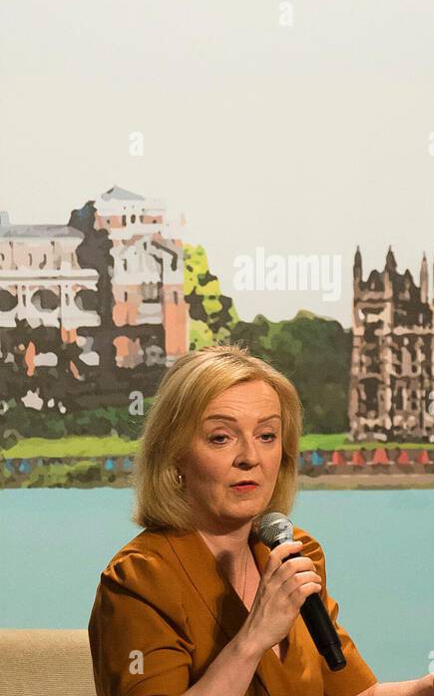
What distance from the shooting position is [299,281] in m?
7.24

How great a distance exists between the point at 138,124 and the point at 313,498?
3.13ft

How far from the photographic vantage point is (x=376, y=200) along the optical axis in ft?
23.9

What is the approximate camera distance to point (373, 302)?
728cm

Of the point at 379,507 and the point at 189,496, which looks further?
the point at 379,507

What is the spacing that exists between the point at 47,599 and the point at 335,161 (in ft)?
3.98

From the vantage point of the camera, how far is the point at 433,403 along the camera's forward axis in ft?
24.1

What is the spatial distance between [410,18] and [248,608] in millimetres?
2857

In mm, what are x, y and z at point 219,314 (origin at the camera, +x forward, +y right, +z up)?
(7236, 7, 77)

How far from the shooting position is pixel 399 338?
24.0 ft

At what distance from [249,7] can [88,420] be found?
1023mm

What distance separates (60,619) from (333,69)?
1419mm

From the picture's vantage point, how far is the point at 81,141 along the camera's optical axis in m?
7.20

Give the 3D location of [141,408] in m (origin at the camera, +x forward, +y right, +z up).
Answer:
(7.26, -0.18, -0.14)

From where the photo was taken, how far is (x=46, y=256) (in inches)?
283

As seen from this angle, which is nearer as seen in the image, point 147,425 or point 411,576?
point 147,425

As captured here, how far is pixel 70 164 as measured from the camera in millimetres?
7197

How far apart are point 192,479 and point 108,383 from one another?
2.52m

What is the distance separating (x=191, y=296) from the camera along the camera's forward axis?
7241 mm

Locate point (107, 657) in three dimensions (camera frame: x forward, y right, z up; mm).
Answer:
(4477, -156, -441)

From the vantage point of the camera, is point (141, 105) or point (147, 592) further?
point (141, 105)
